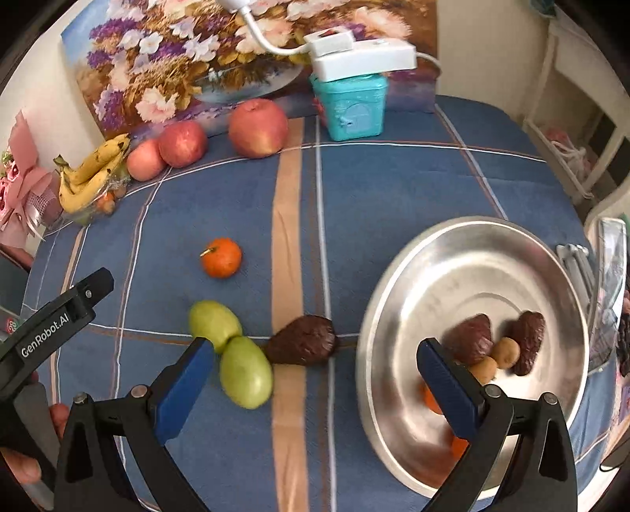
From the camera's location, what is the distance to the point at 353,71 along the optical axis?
0.195m

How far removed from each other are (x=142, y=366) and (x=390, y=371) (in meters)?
0.240

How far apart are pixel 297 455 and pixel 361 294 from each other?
0.144m

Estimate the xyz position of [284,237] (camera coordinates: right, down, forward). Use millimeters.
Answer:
(-28, -31, 223)

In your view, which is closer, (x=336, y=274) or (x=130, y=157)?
(x=336, y=274)

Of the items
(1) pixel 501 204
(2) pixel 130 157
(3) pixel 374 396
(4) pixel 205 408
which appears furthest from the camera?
(2) pixel 130 157

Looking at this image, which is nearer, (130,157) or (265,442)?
(265,442)

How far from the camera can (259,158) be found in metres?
0.280

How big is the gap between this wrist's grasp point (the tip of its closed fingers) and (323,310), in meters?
0.067

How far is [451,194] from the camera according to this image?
221mm

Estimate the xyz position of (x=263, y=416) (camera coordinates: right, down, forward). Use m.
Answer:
(-0.041, 0.117, 0.166)

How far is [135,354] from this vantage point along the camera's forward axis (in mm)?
200

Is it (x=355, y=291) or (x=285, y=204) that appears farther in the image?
(x=285, y=204)

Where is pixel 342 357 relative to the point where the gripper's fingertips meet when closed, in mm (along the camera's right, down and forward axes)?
(21, 31, 49)

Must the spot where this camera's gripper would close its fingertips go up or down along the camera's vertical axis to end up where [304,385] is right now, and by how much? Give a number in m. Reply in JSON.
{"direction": "down", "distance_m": 0.052}

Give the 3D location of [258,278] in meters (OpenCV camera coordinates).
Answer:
(-0.050, 0.007, 0.214)

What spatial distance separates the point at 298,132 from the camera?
0.982 feet

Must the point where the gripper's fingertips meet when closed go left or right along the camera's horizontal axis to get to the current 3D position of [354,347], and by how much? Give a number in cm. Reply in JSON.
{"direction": "right", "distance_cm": 3.0}

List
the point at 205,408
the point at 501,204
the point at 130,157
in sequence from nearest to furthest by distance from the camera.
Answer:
1. the point at 205,408
2. the point at 501,204
3. the point at 130,157

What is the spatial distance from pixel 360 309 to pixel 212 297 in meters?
0.135

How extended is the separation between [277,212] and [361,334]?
145 millimetres

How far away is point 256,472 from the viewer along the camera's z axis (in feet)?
0.476

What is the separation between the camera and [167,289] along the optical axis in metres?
0.225

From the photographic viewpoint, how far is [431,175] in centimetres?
23.5

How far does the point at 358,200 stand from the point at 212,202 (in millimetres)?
165

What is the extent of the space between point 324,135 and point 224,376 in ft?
0.982

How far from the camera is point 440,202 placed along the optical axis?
0.712 feet
